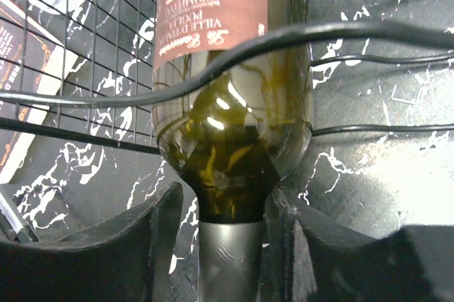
<question>With a reach of 4 cm from the fingertips, would the gripper be able to touch the brown label at <199, 25> without moving the arm? Return a boolean.</question>
<answer>False</answer>
<question>Down or up in the picture: which way must the bottle at <233, 129> go to end up at the brown label at <199, 25>?</question>
<answer>Up</answer>
